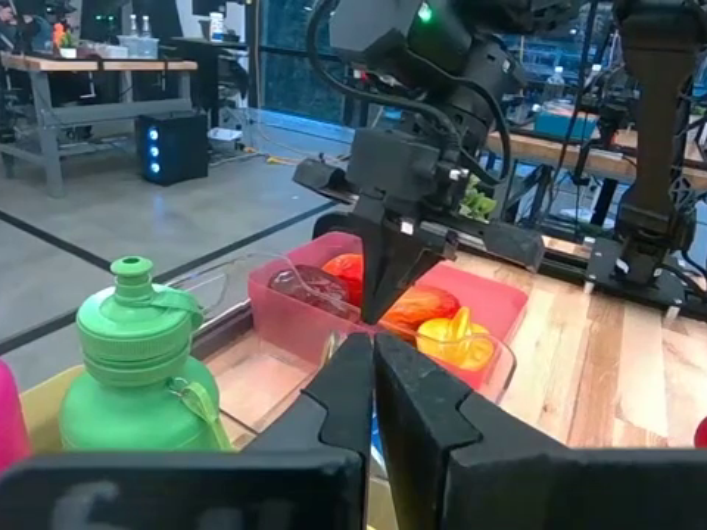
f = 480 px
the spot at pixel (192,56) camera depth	408 centimetres
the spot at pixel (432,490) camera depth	7 centimetres
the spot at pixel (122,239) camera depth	272 centimetres
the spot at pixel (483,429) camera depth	6 centimetres
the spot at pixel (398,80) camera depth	30 centimetres
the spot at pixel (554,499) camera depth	4 centimetres
